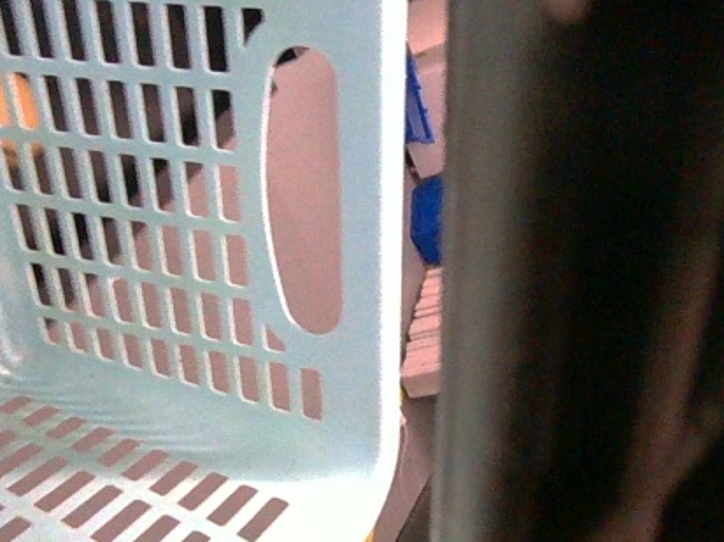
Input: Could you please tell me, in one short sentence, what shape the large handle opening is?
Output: The handle opening is a long oval with rounded ends.
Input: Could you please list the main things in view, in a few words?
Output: Pale plastic basket, blue objects, white stack, dark blurry foreground object
Input: Estimate the camera's range to the spot at (277, 509).
Output: 0.273 meters
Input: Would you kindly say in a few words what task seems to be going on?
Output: Possibly handling a basket, though it's unclear
Input: How far does the spot at (56, 355) lie from the point of view of this shot?
Output: 0.313 meters
Input: Let me know whether the slotted wall seen at (139, 160) is farther from the camera than 0.1 meters.
Output: Yes
